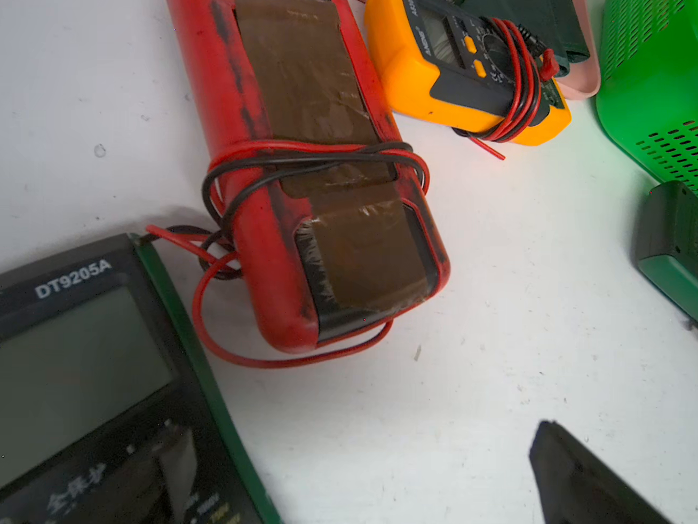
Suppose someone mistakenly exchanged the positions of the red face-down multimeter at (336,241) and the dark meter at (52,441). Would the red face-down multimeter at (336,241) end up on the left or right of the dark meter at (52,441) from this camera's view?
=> left
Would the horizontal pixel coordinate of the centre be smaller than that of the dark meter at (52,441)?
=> no
